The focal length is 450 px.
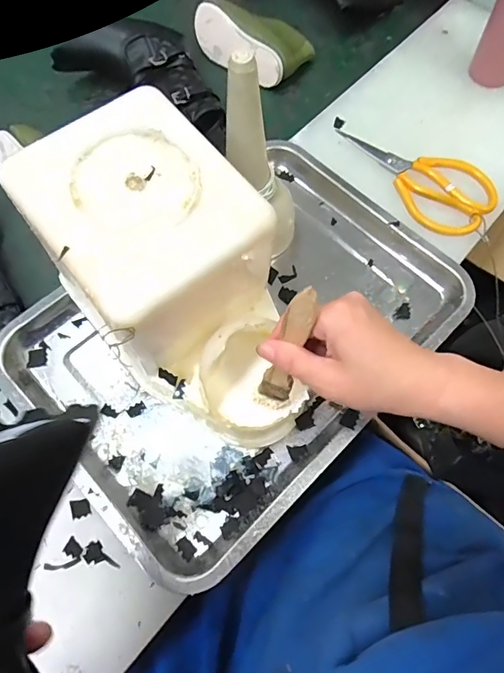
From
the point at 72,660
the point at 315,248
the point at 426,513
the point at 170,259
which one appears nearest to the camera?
the point at 170,259

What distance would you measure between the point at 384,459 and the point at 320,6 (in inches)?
26.91

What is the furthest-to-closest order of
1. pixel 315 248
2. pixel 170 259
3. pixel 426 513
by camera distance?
pixel 315 248 > pixel 426 513 > pixel 170 259

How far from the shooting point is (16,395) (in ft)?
1.312

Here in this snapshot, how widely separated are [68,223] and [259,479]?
0.250 m

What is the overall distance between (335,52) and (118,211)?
21.74 inches

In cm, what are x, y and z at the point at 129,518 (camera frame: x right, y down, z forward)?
(-9.8, 14.5, 36.3)

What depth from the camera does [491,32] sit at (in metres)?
0.536

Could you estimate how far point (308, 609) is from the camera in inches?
14.01

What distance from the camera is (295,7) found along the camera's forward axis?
72.1cm

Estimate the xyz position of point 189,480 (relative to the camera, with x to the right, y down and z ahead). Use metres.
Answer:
(-0.052, 0.121, 0.384)

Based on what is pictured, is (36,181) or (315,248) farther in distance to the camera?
(315,248)

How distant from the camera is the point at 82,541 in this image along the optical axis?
1.210 feet

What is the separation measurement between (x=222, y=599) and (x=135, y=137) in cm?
40.3

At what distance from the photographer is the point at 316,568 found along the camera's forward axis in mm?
388

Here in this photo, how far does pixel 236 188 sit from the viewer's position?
29.6 centimetres

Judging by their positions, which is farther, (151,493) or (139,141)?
(151,493)

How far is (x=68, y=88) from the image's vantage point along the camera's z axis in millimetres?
642

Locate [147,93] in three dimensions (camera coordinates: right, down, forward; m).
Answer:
(-0.074, -0.171, 0.320)

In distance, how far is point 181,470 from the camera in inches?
15.32

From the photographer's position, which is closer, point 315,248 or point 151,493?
point 151,493

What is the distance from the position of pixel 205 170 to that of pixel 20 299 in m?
0.294

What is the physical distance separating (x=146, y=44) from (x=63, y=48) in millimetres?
105
